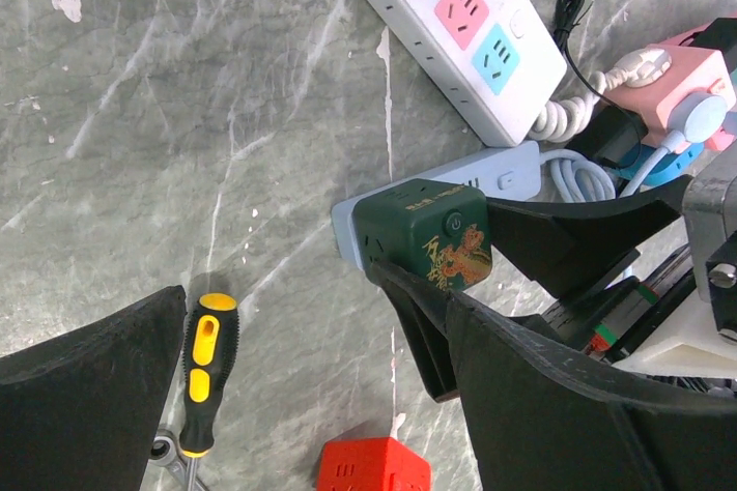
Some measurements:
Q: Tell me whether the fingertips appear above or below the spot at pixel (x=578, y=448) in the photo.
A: above
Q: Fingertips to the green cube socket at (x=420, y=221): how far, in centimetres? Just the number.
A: 9.6
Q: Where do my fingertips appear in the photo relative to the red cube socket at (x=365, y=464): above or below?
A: above
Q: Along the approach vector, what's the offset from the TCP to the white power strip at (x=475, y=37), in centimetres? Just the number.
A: 20.4
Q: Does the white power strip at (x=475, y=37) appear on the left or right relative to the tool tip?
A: right
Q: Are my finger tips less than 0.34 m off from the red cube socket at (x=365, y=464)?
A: yes
